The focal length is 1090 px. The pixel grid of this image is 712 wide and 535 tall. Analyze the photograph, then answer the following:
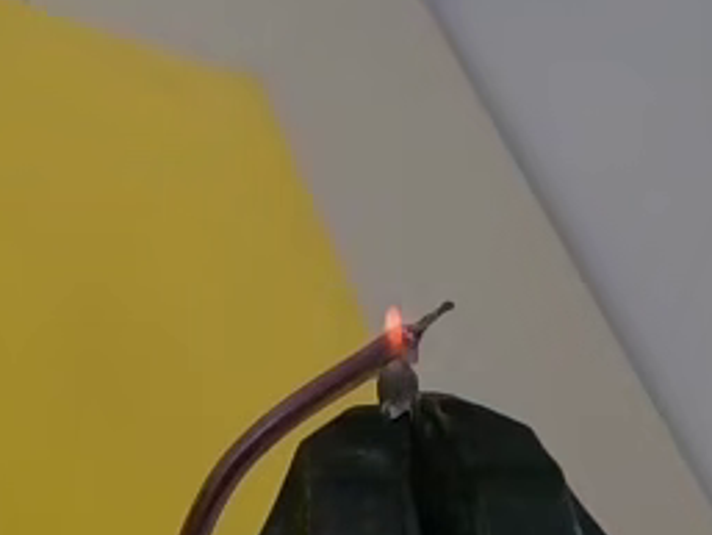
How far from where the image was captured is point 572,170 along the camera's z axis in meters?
0.719

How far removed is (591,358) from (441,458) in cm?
55.9

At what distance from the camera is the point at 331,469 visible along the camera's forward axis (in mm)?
78

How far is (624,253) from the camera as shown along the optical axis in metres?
0.685

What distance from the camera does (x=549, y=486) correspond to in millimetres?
75

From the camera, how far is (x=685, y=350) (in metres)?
0.649

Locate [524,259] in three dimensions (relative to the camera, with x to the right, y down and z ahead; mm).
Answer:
(99, -5, 645)

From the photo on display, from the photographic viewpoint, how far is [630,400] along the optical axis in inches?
24.65

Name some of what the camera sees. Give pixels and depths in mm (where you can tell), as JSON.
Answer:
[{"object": "small orange flame", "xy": [392, 328]}, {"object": "short dark match", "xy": [403, 392], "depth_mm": 91}]

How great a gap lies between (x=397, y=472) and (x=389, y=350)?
0.026 meters

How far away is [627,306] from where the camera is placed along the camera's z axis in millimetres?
678

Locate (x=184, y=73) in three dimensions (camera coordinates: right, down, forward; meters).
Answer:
(-0.076, -0.085, 0.478)

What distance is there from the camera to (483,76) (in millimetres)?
775
